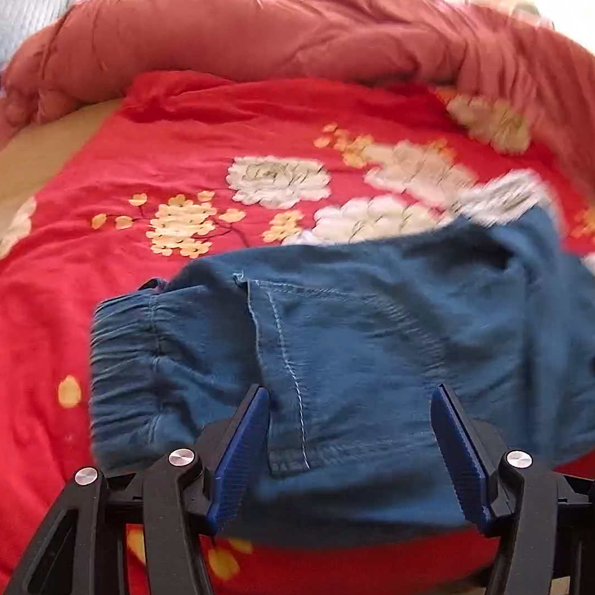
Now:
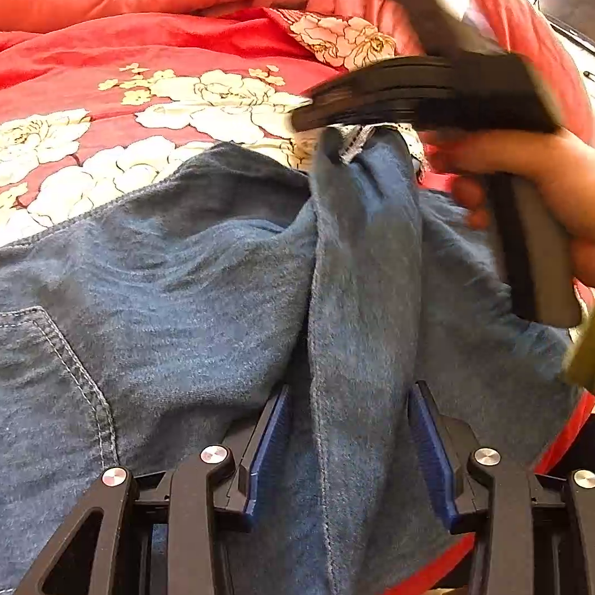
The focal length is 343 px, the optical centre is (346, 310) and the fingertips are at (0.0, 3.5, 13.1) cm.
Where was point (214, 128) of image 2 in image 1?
[422, 195]
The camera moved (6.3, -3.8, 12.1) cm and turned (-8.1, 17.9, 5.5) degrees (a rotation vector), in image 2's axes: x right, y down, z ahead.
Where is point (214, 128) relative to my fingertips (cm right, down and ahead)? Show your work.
In image 1: (422, 195)
Lens distortion: too large to triangulate
Depth by eye ≈ 22.7 cm
Right of the camera ≈ -10.4 cm
Down from the camera ≈ -14.2 cm
Offset = (right, down, depth) − fingertips = (-10.4, -14.2, 22.7) − (0.0, 3.5, 13.1) = (-10.4, -17.7, 9.6) cm
Between the fingers? no
